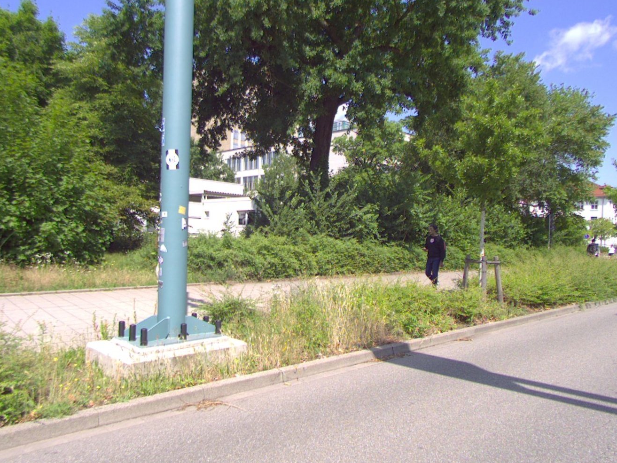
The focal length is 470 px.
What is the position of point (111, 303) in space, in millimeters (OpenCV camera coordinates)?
(-3694, 1292, 8403)

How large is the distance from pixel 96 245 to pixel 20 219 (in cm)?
225

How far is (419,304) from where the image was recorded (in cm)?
773

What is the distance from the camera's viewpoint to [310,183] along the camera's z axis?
18.8m

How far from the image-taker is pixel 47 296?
28.5ft

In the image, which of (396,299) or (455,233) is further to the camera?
(455,233)

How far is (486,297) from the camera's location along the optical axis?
9197mm

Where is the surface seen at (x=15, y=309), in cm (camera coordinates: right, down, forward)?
(-488, 125, 733)

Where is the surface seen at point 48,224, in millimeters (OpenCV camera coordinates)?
(-6355, -167, 10852)

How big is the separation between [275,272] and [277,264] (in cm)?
25

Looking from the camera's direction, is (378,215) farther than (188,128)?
Yes

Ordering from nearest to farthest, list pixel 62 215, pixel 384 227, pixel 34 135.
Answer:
1. pixel 34 135
2. pixel 62 215
3. pixel 384 227

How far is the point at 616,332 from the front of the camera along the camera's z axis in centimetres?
858

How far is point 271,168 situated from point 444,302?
51510 millimetres

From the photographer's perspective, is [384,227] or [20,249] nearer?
[20,249]

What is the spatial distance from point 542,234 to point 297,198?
20.5 m

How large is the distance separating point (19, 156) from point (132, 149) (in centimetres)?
927

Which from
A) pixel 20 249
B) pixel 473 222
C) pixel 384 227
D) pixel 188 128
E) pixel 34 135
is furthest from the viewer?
pixel 473 222

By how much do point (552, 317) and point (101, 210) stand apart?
11995mm

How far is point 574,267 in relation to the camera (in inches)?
520

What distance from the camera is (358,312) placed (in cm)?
690

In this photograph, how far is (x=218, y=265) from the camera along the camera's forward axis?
1247 cm

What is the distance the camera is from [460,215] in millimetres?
23595
